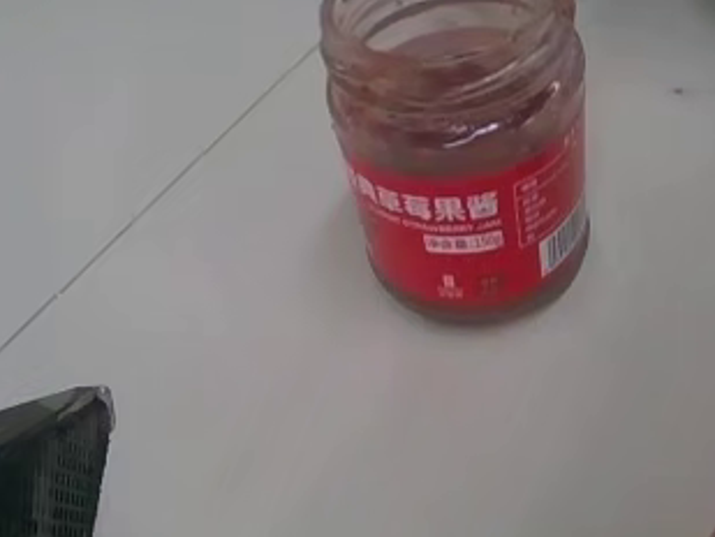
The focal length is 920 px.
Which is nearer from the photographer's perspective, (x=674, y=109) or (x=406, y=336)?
(x=406, y=336)

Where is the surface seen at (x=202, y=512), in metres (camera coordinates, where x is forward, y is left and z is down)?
(0.212, 0.037, 0.058)

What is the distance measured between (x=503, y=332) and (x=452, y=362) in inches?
0.59

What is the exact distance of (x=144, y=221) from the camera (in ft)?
0.942

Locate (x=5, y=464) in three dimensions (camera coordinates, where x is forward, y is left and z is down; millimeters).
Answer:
(72, 28, 16)

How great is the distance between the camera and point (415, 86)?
0.183 m

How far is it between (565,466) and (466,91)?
0.084 metres

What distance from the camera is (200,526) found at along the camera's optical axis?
0.685 feet

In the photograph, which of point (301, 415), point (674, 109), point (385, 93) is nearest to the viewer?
point (385, 93)

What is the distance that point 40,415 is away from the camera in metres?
0.088

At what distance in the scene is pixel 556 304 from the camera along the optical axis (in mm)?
230

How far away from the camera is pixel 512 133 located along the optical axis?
0.187m

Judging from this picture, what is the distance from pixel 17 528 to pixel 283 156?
0.226m

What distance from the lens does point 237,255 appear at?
26.7 centimetres

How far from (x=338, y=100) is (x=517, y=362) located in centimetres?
7.6

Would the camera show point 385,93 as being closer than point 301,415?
Yes

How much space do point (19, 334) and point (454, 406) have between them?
133mm

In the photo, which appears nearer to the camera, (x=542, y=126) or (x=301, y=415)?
(x=542, y=126)

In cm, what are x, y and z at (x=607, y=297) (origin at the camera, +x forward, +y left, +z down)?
(22.7, -6.2, 0.7)

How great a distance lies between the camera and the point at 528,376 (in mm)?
218

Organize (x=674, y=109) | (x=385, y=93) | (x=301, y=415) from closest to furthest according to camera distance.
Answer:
(x=385, y=93) < (x=301, y=415) < (x=674, y=109)

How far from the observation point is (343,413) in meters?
0.222

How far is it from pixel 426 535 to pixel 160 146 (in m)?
0.172
